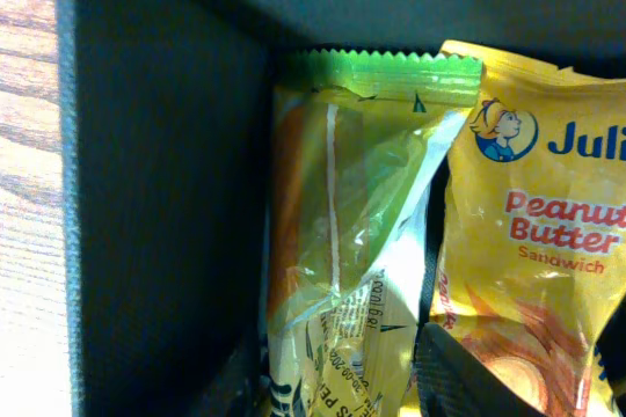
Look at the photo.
To drag a cursor across this photo from the green packet at pixel column 372, row 108 to the yellow packet at pixel column 573, row 158, which way would you move the mouse, right or left?
[a] left
[b] right
=> [b] right
Would the yellow packet at pixel column 573, row 158 have to move leftward in the image to sit directly above or below the green packet at pixel column 372, row 108?
[a] yes
[b] no
=> [a] yes
